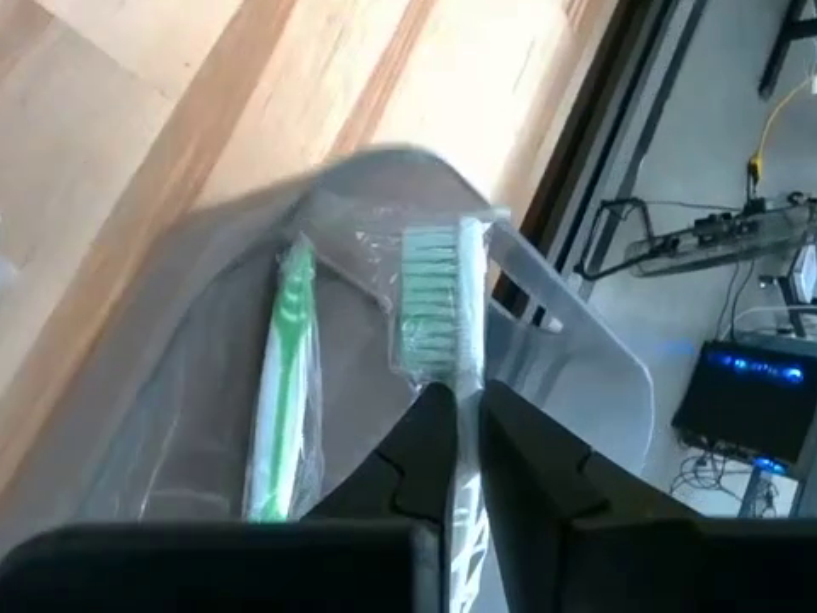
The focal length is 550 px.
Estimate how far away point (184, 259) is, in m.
0.145
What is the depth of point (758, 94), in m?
2.586
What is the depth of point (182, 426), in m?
0.154
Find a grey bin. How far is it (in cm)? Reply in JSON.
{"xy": [142, 445], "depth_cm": 14.7}
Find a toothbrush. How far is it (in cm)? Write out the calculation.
Location: (290, 346)
Edges: (261, 378), (306, 385)
Apparent size = √((306 − 261)² + (385 − 378)²) = 46 px
Actual size ≈ 1.4 cm
Depth = focal length × actual size / apparent size = 550 × 1.4 / 46 = 16.7 cm
